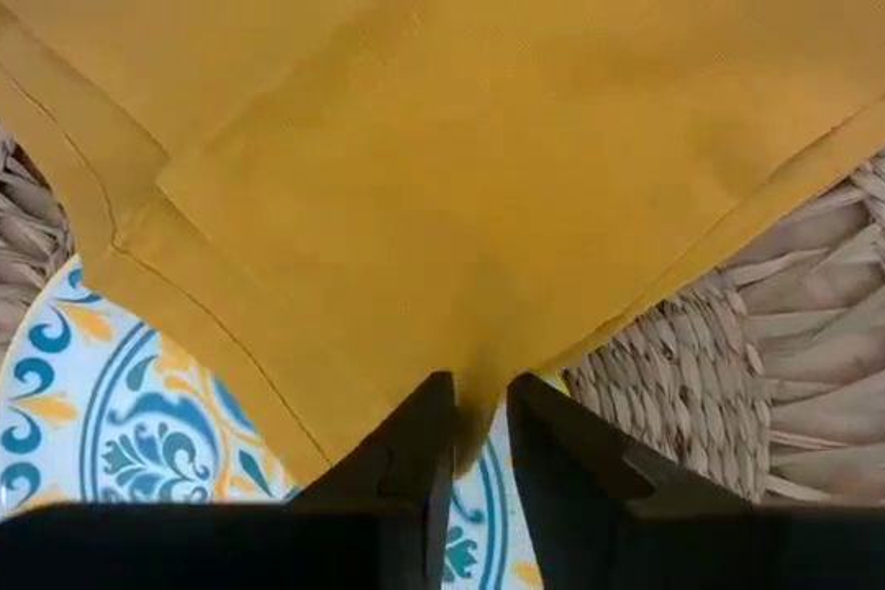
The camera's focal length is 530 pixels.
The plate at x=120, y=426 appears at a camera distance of 18 cm.
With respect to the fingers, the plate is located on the left.
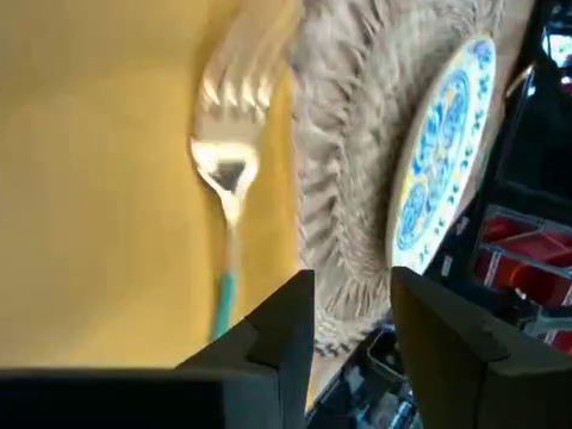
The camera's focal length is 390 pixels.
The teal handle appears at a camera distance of 15 cm.
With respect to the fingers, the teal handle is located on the left.
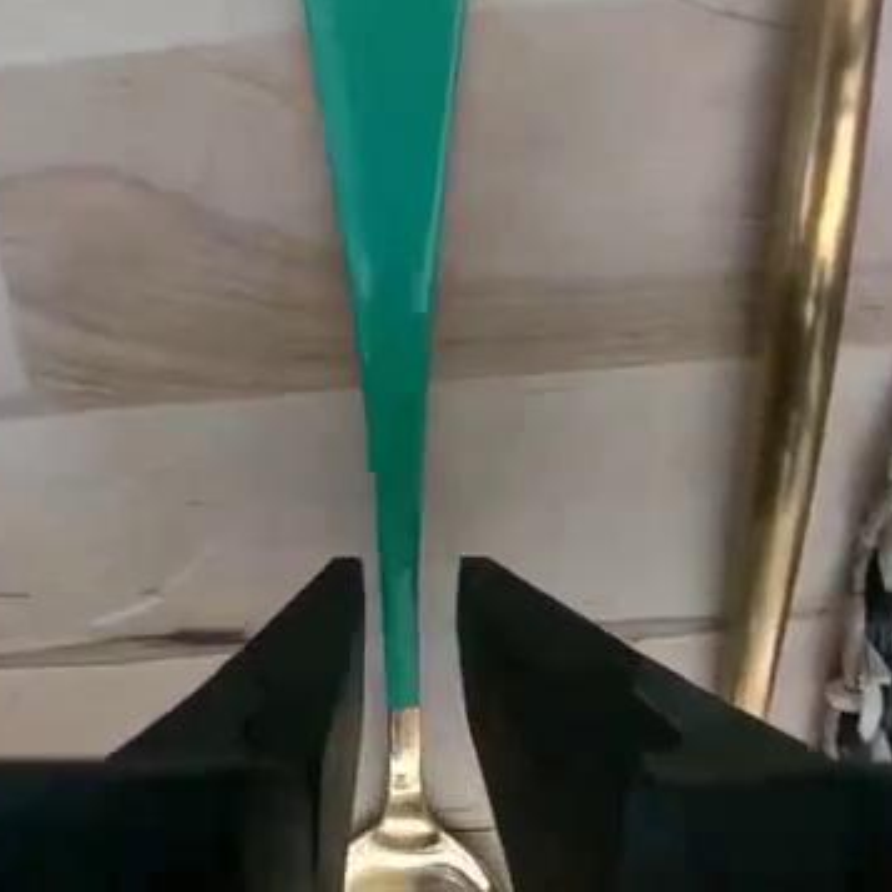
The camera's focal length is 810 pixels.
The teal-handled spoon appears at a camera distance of 9 cm.
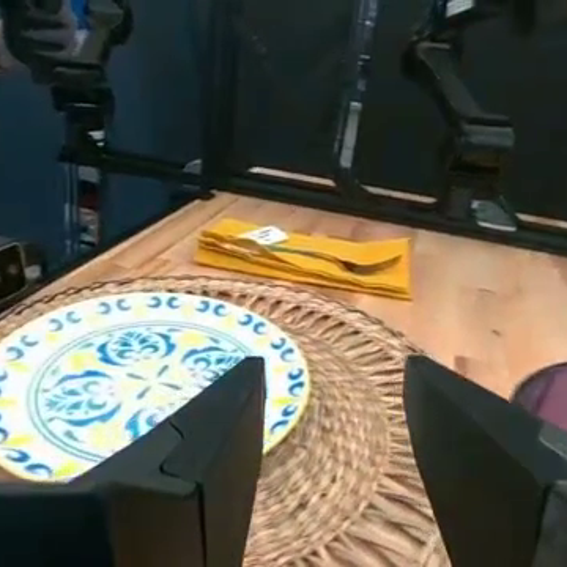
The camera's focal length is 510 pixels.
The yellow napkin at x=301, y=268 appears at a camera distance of 53 cm.
